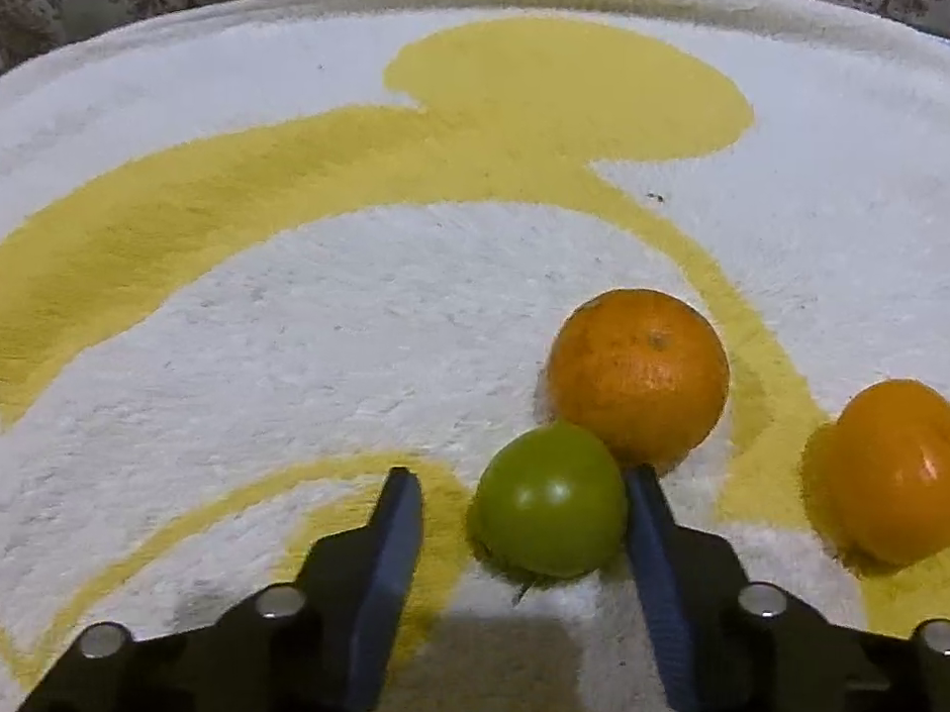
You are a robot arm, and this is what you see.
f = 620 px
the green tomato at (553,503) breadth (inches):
1.1
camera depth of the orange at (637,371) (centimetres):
12.0
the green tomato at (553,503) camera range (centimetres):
10.7
